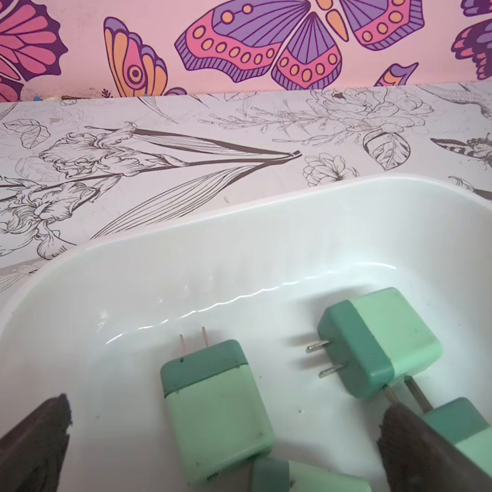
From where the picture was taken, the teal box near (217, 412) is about 14.0 centimetres away.
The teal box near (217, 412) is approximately 4.0 centimetres in width.
